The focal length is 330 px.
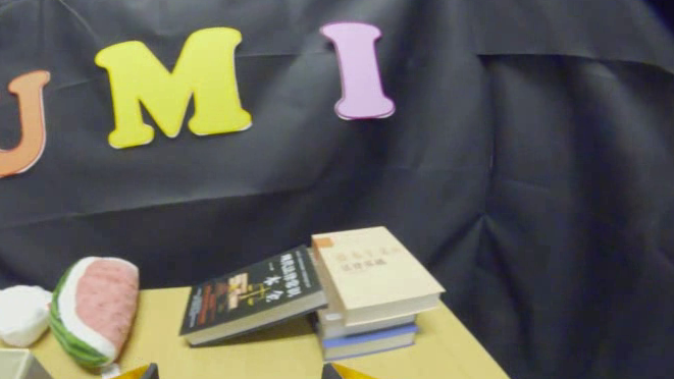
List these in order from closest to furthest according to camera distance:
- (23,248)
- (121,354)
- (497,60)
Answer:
(121,354) → (23,248) → (497,60)

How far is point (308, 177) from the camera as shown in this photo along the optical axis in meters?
0.831

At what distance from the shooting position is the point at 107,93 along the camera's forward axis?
24.36 inches

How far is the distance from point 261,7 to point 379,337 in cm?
86.5

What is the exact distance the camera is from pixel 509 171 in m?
0.920

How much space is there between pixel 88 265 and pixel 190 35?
2.121ft

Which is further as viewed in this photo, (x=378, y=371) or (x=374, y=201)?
(x=374, y=201)

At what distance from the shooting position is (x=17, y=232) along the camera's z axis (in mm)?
556

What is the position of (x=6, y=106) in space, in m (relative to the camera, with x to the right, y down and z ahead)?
(-0.822, -0.305, 0.500)

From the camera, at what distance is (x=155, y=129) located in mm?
681

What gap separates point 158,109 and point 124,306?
517mm

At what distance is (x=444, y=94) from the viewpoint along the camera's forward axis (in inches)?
35.77

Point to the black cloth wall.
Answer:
[556,191]

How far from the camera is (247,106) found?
29.44 inches

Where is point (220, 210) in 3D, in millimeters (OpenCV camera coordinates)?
(-283, 57, 769)

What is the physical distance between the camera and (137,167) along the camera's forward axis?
679 millimetres

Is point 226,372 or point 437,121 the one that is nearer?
point 226,372

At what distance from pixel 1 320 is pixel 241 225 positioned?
627 millimetres
